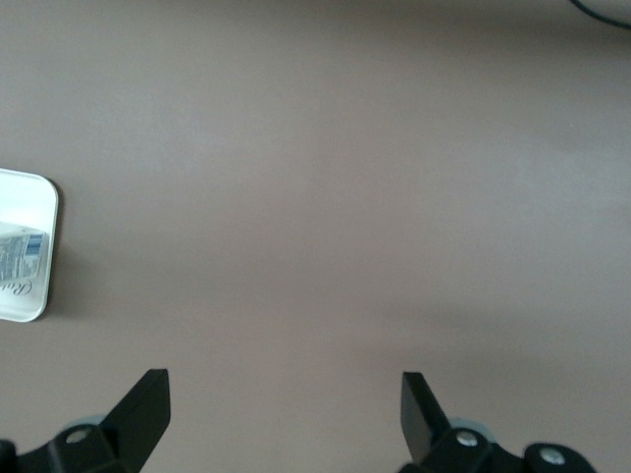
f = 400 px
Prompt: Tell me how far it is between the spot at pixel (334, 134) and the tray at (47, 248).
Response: approximately 45.6 cm

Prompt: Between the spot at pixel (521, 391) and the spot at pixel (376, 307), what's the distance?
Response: approximately 25.9 cm

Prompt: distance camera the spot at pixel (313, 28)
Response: approximately 55.2 cm

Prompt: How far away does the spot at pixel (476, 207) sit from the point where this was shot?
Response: approximately 57.1 cm

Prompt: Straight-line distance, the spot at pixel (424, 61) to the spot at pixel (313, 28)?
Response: approximately 16.3 cm

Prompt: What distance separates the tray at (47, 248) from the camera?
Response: approximately 57.9 cm

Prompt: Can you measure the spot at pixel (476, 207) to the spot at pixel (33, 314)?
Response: approximately 67.7 cm

